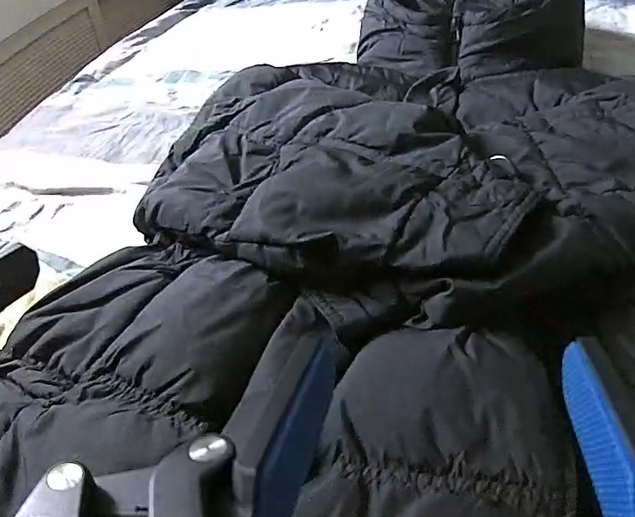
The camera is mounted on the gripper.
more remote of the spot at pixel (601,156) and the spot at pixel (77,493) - The spot at pixel (601,156)
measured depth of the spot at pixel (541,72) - 18.7 in
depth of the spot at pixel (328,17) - 34.6 in
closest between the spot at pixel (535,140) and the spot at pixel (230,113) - The spot at pixel (535,140)
